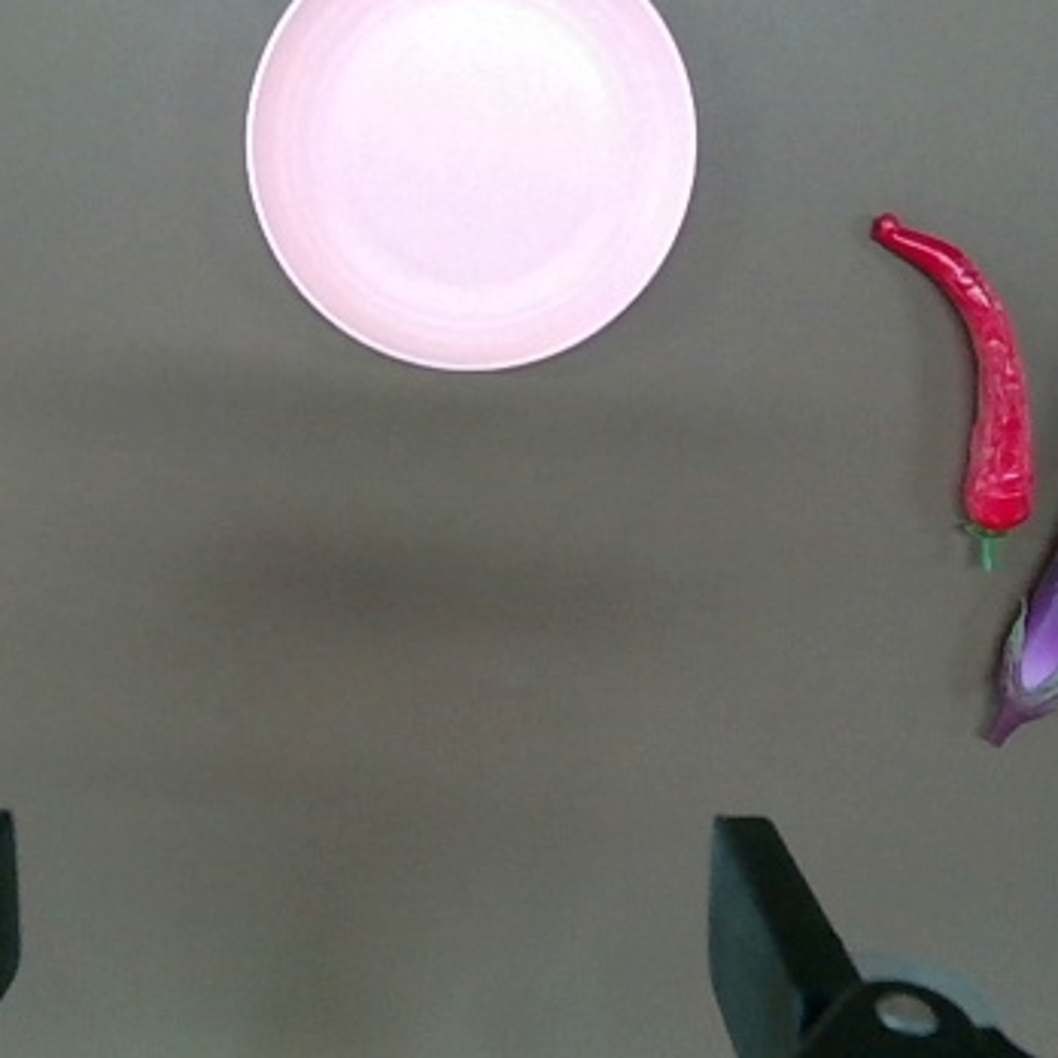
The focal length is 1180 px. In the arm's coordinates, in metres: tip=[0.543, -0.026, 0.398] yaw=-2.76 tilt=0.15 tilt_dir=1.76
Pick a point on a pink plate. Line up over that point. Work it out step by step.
Pink plate: at (475, 141)
Spot straight below the gripper: (442, 334)
Error right in the image ~ 0.016 m
Error up in the image ~ 0.086 m
Image right, in the arm's axes = (cos(yaw), sin(yaw)) = (cos(-2.76), sin(-2.76)) = (-0.928, -0.372)
Image up, in the arm's axes = (-sin(yaw), cos(yaw)) = (0.372, -0.928)
Move = error right * image right + error up * image up = 0.016 * (-0.928, -0.372) + 0.086 * (0.372, -0.928) = (0.017, -0.086) m
Target = tip + move = (0.543, -0.026) + (0.017, -0.086) = (0.560, -0.112) m
Length of the move = sqrt(0.017**2 + (-0.086)**2) = 0.088 m
Lined up before moving (within 0.02 m)? 0.088 >= 0.02, so no
